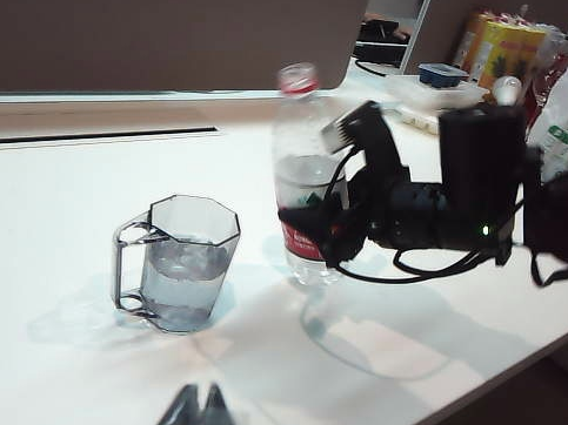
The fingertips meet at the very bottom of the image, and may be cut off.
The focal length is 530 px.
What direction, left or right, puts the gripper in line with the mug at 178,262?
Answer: That's left.
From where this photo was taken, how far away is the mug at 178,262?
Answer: Close to 44.2 cm.
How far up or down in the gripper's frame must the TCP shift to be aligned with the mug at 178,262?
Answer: Move the gripper 18.6 cm down.
